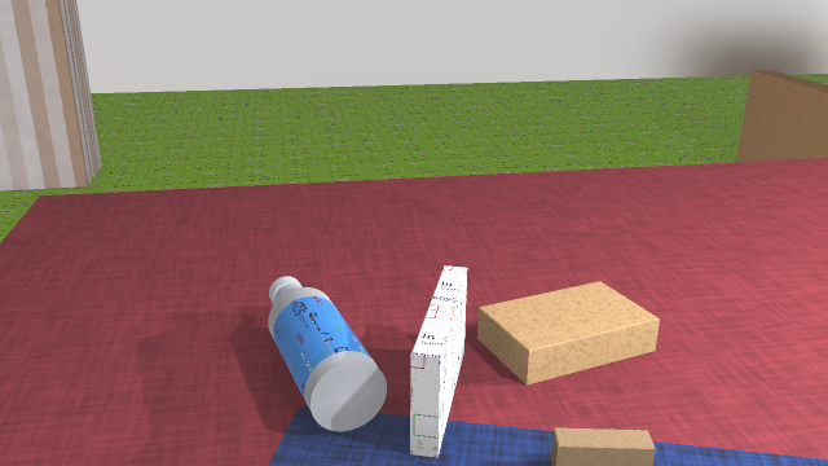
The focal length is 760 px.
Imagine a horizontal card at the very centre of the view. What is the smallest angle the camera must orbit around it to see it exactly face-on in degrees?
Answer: about 68 degrees
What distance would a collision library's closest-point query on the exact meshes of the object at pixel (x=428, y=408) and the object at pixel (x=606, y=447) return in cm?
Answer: about 8cm
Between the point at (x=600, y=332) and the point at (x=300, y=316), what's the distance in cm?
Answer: about 24cm
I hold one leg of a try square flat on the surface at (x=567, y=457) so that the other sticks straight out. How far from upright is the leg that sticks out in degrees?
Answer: about 90 degrees
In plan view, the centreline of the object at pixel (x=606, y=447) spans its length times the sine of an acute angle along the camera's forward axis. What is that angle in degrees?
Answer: about 2 degrees
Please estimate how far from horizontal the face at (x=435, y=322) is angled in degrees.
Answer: about 0 degrees
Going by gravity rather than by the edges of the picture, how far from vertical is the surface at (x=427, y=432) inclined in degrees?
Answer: about 0 degrees
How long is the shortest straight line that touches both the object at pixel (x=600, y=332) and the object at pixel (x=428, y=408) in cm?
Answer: about 2cm
